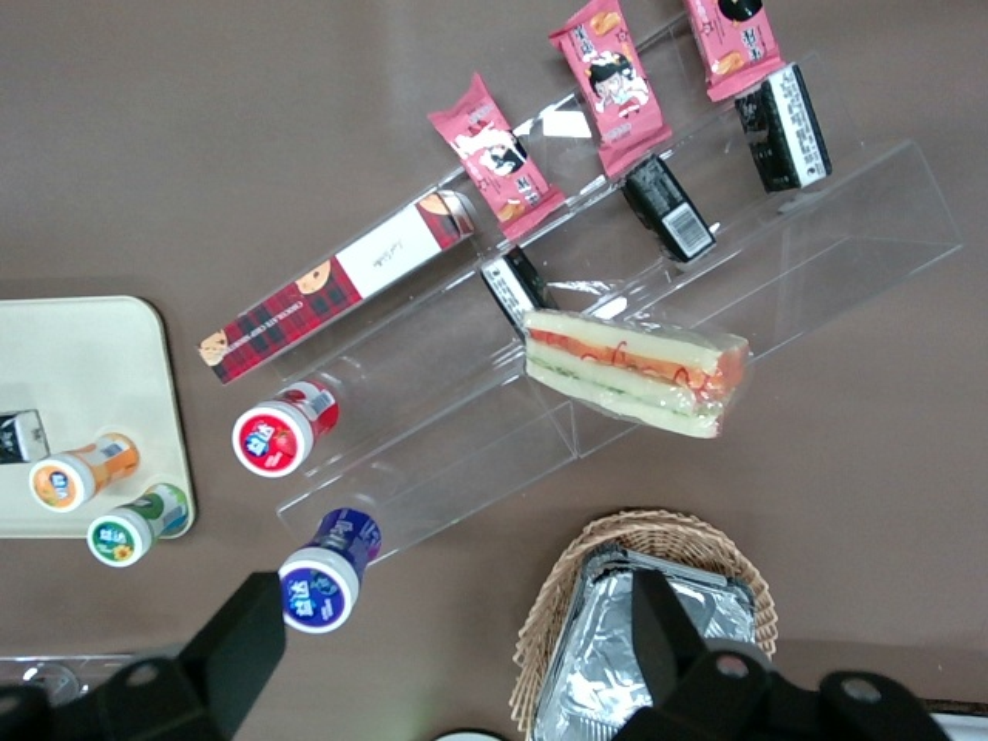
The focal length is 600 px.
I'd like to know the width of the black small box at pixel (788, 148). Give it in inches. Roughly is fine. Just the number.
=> 2
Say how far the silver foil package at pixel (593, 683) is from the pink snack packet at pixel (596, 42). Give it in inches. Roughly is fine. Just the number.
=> 22
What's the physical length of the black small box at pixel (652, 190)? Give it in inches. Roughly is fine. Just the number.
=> 3
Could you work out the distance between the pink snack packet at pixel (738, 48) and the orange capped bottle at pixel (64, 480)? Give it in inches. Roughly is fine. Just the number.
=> 27
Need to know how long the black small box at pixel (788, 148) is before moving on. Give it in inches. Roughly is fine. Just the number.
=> 3
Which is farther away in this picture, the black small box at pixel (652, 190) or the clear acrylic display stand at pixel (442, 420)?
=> clear acrylic display stand
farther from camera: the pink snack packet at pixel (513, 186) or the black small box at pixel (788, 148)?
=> pink snack packet
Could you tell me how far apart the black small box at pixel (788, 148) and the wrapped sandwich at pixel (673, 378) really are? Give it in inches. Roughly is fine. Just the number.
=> 7
